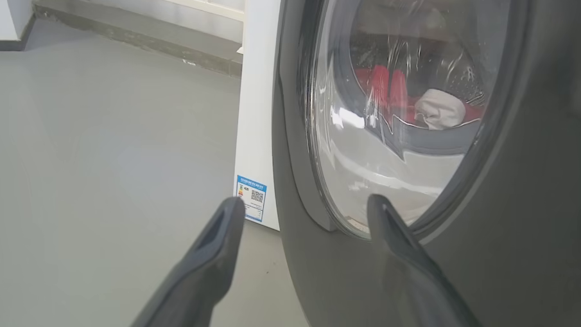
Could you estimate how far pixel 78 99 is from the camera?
3.250 ft

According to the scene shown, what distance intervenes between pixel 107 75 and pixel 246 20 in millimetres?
863

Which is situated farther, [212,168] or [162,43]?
[162,43]

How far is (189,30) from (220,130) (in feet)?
1.97

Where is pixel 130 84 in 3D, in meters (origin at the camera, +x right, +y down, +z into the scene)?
(-0.550, -0.272, 1.088)

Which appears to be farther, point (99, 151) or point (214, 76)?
point (214, 76)

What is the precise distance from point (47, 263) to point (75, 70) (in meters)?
0.81

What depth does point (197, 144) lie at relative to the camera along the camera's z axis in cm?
90.8

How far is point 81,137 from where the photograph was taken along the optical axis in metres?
0.86

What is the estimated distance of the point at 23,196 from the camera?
2.245ft

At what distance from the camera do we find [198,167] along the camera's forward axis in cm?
84.3

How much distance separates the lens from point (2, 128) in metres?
0.84

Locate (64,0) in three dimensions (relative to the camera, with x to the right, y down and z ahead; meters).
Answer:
(-0.973, -0.699, 1.328)

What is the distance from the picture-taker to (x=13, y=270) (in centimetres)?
55.6

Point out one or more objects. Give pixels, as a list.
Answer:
- blue label (250, 196)

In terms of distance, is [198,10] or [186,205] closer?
[186,205]

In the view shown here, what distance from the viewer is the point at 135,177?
0.78 metres

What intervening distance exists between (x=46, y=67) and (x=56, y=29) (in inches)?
14.80
